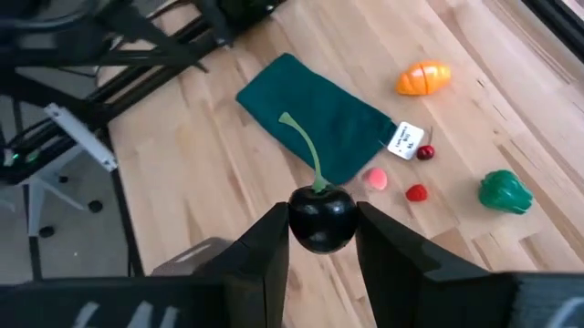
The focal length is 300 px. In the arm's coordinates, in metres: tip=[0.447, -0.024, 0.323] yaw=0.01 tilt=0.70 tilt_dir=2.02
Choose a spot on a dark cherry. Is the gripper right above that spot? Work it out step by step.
Dark cherry: pixel (321, 219)
Going straight down, the gripper lands at: (326, 214)
Gap right in the picture: about 0.001 m
Gap up in the picture: about -0.003 m
Picture right, in the arm's axes = (cos(yaw), sin(yaw)) = (cos(0.01), sin(0.01)) = (1.000, 0.010)
Picture up, in the arm's axes = (-sin(yaw), cos(yaw)) = (-0.010, 1.000)
Move = gap right * picture right + gap up * picture up = 0.001 * (1.000, 0.010) + (-0.003) * (-0.010, 1.000) = (0.001, -0.003) m
New position = tip + move = (0.447, -0.024) + (0.001, -0.003) = (0.448, -0.027) m
Length of the move = sqrt(0.001^2 + (-0.003)^2) = 0.003 m
Lined up (within 0.02 m)? 0.003 < 0.02, so yes
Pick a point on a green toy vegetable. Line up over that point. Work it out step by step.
Green toy vegetable: pixel (504, 190)
Going straight down, the gripper lands at: (326, 214)
Gap right in the picture: about 0.135 m
Gap up in the picture: about 0.049 m
Picture right, in the arm's axes = (cos(yaw), sin(yaw)) = (cos(0.01), sin(0.01)) = (1.000, 0.010)
Picture up, in the arm's axes = (-sin(yaw), cos(yaw)) = (-0.010, 1.000)
Move = gap right * picture right + gap up * picture up = 0.135 * (1.000, 0.010) + 0.049 * (-0.010, 1.000) = (0.135, 0.050) m
New position = tip + move = (0.447, -0.024) + (0.135, 0.050) = (0.582, 0.026) m
Length of the move = sqrt(0.135^2 + 0.050^2) = 0.144 m
Lined up already (within 0.02 m)? 0.144 >= 0.02, so no
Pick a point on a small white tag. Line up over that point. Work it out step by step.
Small white tag: pixel (405, 139)
Going straight down, the gripper lands at: (326, 214)
Gap right in the picture: about 0.035 m
Gap up in the picture: about 0.134 m
Picture right, in the arm's axes = (cos(yaw), sin(yaw)) = (cos(0.01), sin(0.01)) = (1.000, 0.010)
Picture up, in the arm's axes = (-sin(yaw), cos(yaw)) = (-0.010, 1.000)
Move = gap right * picture right + gap up * picture up = 0.035 * (1.000, 0.010) + 0.134 * (-0.010, 1.000) = (0.034, 0.134) m
New position = tip + move = (0.447, -0.024) + (0.034, 0.134) = (0.481, 0.110) m
Length of the move = sqrt(0.034^2 + 0.134^2) = 0.138 m
Lined up already (within 0.02 m)? 0.138 >= 0.02, so no
